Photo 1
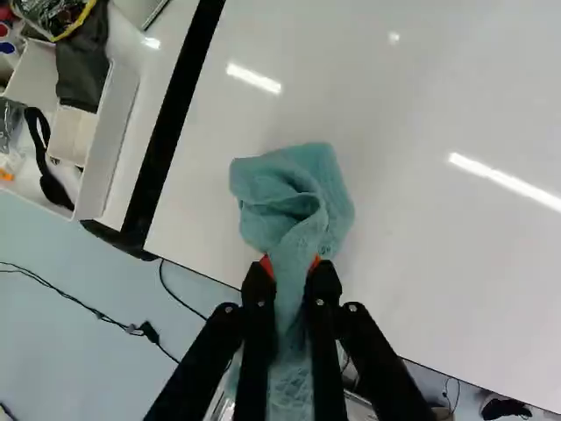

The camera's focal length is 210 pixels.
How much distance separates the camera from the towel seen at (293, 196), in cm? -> 16.0
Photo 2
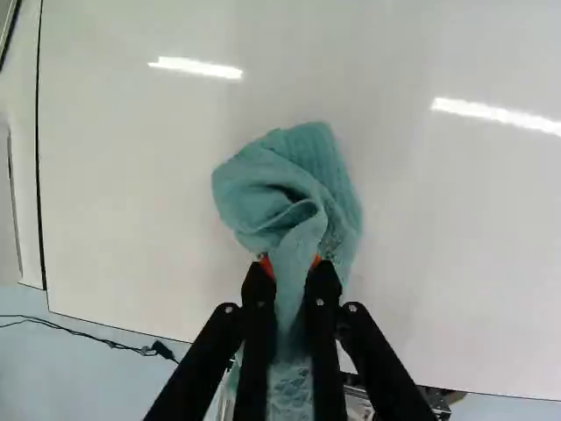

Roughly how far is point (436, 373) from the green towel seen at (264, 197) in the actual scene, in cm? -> 27.1
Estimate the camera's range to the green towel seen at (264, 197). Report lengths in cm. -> 16.3
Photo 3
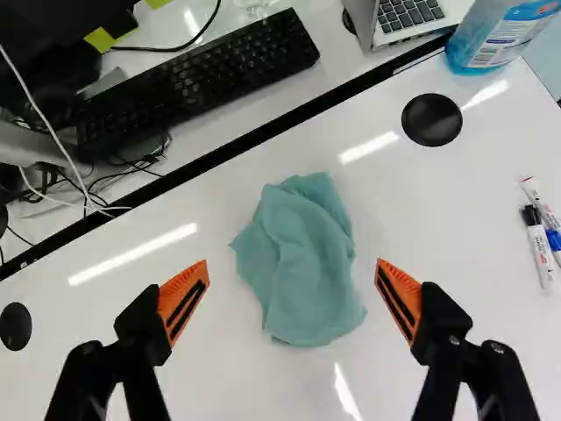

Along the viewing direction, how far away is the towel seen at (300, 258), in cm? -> 27.2
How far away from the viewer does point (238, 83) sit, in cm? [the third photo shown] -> 35.0
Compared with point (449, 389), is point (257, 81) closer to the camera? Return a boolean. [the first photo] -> True
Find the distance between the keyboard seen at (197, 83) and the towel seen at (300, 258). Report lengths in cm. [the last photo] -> 33.7
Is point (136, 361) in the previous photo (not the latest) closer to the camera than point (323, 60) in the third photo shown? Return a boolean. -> False
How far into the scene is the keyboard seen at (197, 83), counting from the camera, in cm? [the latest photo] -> 35.3
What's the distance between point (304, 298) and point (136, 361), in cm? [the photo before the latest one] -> 165.9
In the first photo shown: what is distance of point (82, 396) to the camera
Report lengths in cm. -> 126.4
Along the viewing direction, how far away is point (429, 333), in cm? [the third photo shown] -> 10.7
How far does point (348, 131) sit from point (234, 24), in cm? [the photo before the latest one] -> 14.3
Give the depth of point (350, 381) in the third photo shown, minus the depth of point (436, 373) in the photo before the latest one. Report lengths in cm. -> 6.5
